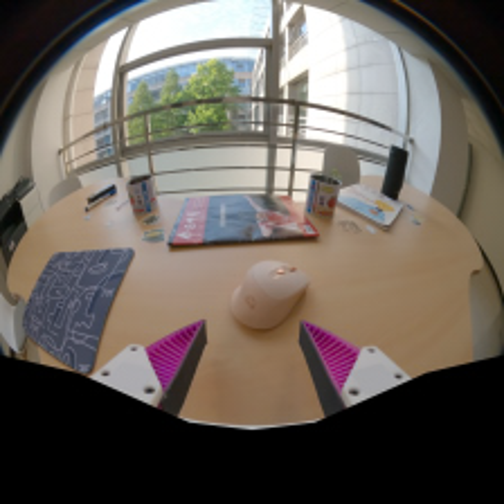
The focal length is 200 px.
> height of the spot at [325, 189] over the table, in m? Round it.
It's 0.07 m up.
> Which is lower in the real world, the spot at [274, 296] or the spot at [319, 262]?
It's the spot at [319, 262].
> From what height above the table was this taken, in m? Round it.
It's 0.21 m up.
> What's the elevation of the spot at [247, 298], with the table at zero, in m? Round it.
Its height is 0.03 m.
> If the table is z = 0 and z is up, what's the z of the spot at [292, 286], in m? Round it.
Its height is 0.03 m.
